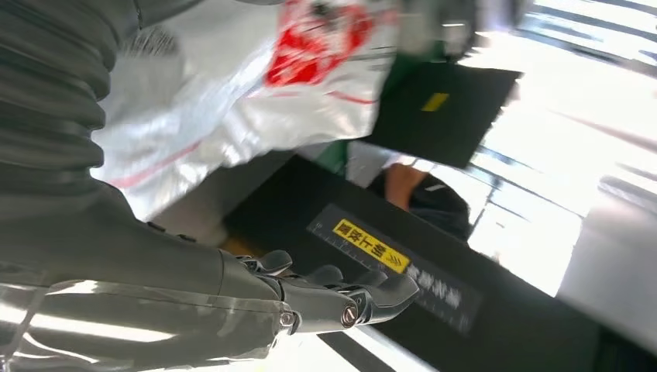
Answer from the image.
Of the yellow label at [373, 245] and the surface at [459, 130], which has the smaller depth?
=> The yellow label at [373, 245].
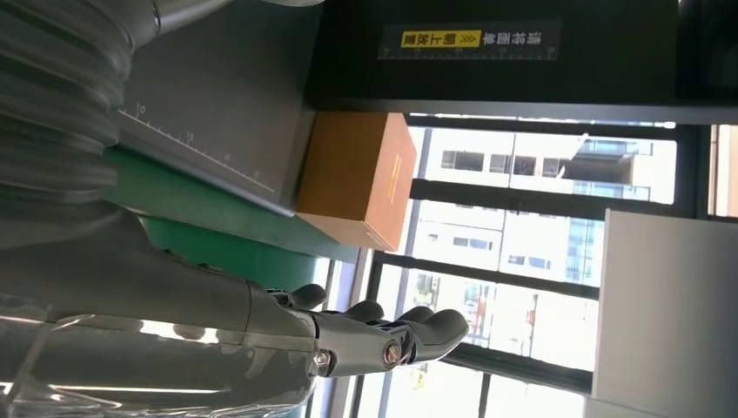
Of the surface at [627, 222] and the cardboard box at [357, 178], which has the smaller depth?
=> The cardboard box at [357, 178].
